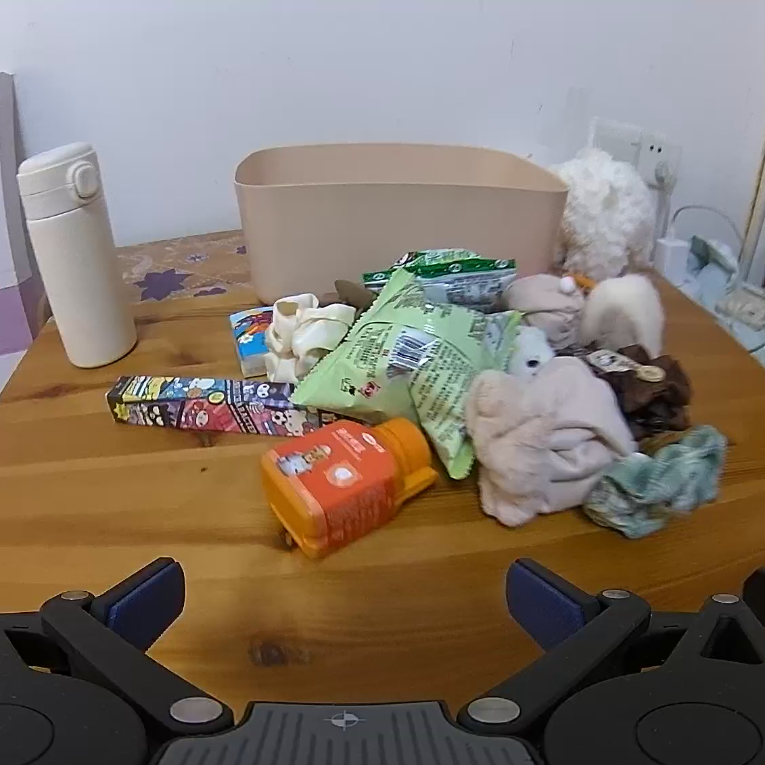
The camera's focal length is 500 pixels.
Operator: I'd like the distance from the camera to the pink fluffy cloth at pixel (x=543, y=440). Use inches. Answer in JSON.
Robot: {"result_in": 8.8}
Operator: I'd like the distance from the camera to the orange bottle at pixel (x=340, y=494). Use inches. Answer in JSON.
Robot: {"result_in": 9.1}
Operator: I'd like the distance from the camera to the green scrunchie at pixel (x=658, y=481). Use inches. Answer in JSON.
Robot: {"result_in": 7.7}
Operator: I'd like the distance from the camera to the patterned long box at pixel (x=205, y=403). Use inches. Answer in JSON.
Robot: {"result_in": 11.9}
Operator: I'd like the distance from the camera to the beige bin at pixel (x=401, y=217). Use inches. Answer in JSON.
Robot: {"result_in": 14.2}
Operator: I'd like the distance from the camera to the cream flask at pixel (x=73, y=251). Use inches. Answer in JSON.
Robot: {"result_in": 12.1}
